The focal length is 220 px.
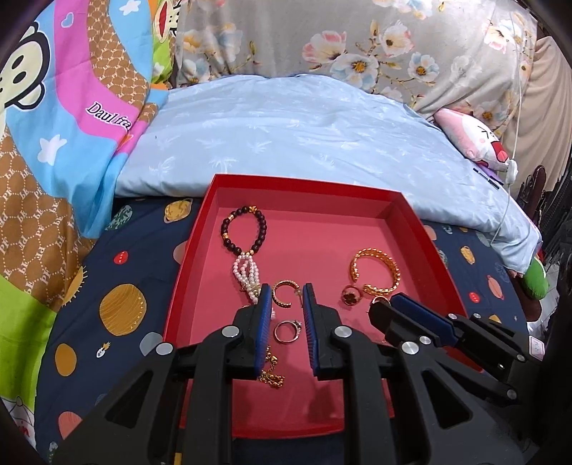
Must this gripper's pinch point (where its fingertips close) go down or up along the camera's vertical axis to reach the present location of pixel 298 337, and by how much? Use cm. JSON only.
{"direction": "down", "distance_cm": 5.2}

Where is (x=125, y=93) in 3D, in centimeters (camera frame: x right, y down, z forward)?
(-33.8, -29.1, 29.8)

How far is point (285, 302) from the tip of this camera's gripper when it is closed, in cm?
6.5

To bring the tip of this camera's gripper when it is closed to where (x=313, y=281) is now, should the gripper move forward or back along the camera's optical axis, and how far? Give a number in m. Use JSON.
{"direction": "forward", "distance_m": 0.078}

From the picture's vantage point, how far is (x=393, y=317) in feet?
0.379

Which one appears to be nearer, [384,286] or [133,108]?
[384,286]

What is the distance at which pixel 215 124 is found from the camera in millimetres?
365

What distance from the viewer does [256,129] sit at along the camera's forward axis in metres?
0.371

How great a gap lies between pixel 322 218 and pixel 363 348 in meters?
0.215

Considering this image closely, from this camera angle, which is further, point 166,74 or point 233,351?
point 166,74

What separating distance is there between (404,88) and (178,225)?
109.8cm

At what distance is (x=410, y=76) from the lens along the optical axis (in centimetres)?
70.1

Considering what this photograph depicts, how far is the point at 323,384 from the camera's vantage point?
14.1 cm

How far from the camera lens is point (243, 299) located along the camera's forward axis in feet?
0.610

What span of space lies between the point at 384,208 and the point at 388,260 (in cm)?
8.1

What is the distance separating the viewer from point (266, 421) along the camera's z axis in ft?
0.378

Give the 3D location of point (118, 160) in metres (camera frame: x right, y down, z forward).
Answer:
(-0.249, -0.106, 0.243)

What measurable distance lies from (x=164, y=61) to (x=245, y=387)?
88.2 centimetres

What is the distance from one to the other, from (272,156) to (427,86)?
0.999 meters

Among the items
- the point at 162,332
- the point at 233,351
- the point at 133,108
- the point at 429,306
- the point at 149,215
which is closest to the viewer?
the point at 233,351

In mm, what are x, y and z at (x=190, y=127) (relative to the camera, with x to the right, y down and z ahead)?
(-177, -195, 347)

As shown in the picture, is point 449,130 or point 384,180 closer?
point 384,180

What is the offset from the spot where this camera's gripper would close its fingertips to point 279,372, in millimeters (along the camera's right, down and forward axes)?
(-5, 73, 14)

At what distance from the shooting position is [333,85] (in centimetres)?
76.8

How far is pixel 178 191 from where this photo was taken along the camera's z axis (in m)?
0.250

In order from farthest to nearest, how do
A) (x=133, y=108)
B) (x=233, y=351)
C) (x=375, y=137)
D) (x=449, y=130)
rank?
(x=449, y=130), (x=375, y=137), (x=133, y=108), (x=233, y=351)

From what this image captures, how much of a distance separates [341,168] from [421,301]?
21.5 cm
